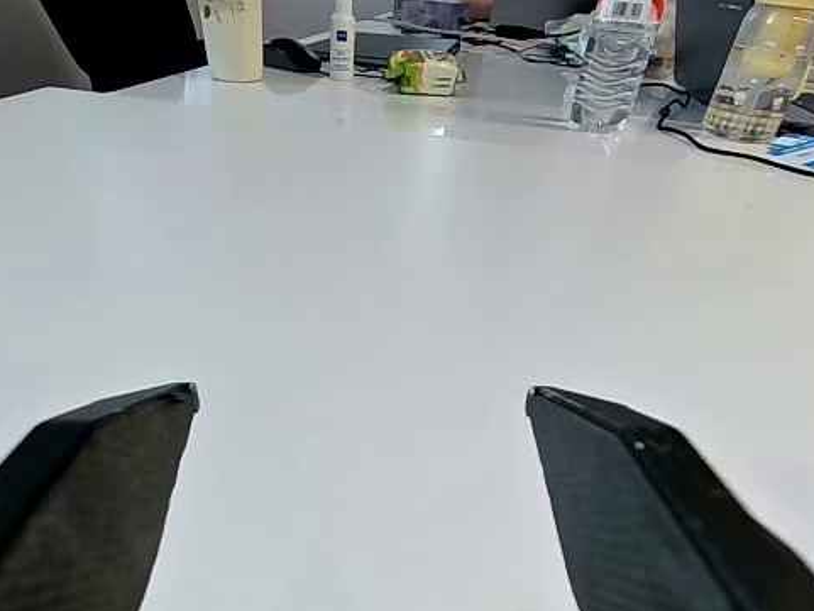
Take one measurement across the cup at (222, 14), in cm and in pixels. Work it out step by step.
True span ≈ 7.3 cm
Edge pixels: (200, 14), (261, 14)
Span in pixels = 261 - 200 = 61 px
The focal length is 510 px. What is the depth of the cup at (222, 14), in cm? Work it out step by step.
Depth = focal length · true span / span in pixels = 510 · 7.3 / 61 = 61.0 cm
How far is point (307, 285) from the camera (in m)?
0.279
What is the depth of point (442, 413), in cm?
20.5
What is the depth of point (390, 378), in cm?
22.1
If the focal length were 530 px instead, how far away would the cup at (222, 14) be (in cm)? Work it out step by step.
Depth = focal length · true span / span in pixels = 530 · 7.3 / 61 = 63.4 cm
